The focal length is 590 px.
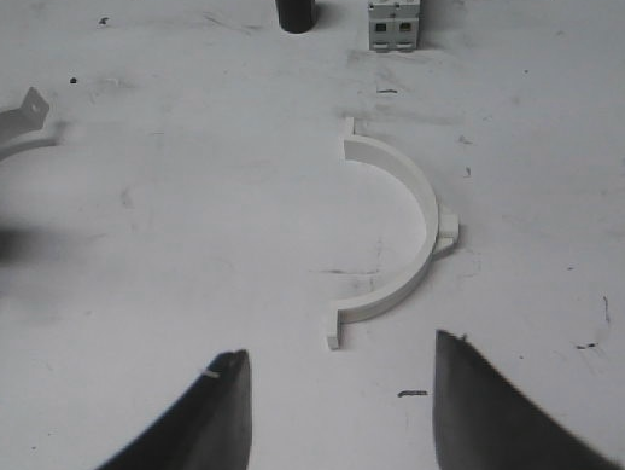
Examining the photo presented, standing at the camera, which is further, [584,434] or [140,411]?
[140,411]

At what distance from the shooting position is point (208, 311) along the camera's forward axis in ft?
1.15

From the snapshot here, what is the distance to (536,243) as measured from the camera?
1.157 feet

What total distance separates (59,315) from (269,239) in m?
0.13

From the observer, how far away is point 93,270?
14.65 inches

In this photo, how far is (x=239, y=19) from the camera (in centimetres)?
47.4

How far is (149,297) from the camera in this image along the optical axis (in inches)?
14.14

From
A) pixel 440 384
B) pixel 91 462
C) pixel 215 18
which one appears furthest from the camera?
pixel 215 18

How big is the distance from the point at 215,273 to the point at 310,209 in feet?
0.24

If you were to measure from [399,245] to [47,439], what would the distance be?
0.726ft

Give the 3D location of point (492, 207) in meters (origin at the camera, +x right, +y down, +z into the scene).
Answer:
(0.113, -0.017, 0.368)

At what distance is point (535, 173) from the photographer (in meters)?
0.38

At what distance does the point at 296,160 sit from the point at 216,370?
0.998 ft

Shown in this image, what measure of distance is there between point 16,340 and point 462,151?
29.7 cm

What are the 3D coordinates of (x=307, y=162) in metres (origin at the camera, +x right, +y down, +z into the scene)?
(-0.004, -0.049, 0.399)

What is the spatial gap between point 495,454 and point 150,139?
1.248 ft

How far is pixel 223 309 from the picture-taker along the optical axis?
1.150ft

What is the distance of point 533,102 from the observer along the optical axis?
1.333ft

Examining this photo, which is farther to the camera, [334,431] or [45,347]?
[45,347]

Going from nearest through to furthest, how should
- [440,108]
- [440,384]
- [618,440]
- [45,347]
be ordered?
1. [440,384]
2. [618,440]
3. [45,347]
4. [440,108]

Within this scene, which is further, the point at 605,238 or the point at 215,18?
the point at 215,18

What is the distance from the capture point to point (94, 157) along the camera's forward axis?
0.42 metres

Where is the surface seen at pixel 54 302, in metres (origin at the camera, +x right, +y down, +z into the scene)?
(-0.153, 0.040, 0.363)
